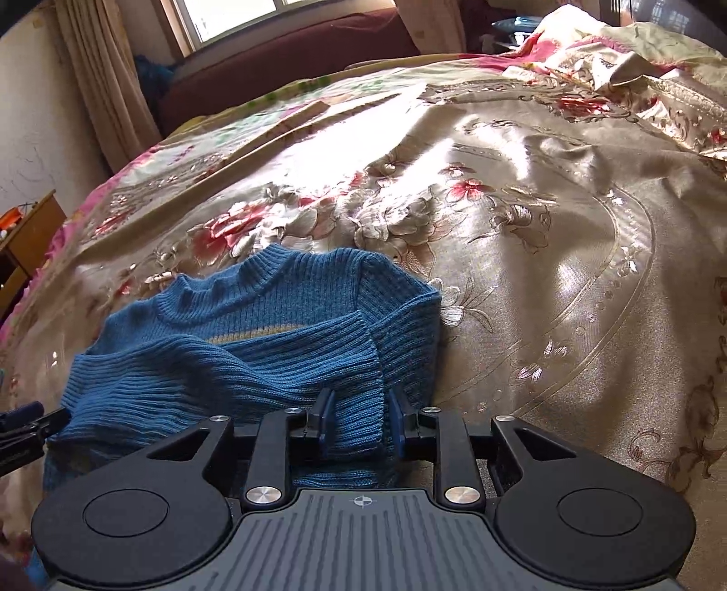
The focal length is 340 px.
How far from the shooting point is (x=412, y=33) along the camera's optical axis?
133.7 centimetres

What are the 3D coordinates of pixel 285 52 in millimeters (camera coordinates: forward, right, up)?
(1434, -441, 1453)

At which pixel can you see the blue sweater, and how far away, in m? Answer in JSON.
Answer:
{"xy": [255, 345], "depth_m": 0.205}

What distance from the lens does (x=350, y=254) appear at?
9.62 inches

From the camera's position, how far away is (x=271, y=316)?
235mm

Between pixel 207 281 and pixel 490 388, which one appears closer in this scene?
pixel 490 388

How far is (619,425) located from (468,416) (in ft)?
0.267

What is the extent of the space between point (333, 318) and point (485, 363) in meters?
0.093

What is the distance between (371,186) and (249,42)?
2033 millimetres

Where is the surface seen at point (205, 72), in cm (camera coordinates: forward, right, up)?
(150.4, -96.4, 146.3)

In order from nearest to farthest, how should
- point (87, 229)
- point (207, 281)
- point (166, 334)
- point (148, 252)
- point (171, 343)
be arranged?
point (171, 343), point (166, 334), point (207, 281), point (148, 252), point (87, 229)

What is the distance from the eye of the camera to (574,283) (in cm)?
18.3

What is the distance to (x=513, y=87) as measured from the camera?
490 millimetres

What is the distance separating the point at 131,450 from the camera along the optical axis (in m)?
0.170

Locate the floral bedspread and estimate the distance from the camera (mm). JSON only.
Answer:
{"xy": [545, 254], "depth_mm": 204}

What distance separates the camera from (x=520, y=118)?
0.396 metres

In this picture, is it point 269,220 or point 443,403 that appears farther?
point 269,220

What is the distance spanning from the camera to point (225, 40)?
4.789 ft

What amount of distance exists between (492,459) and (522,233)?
18.4cm
